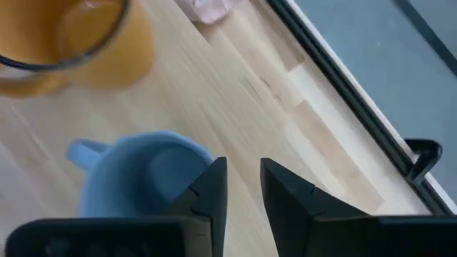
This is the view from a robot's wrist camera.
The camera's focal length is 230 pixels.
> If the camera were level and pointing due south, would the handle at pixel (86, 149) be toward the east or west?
East
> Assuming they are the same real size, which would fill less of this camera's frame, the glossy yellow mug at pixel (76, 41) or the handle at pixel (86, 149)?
The glossy yellow mug
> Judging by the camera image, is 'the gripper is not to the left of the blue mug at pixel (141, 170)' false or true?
True
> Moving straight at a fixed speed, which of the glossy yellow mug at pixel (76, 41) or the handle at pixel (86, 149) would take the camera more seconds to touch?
The glossy yellow mug
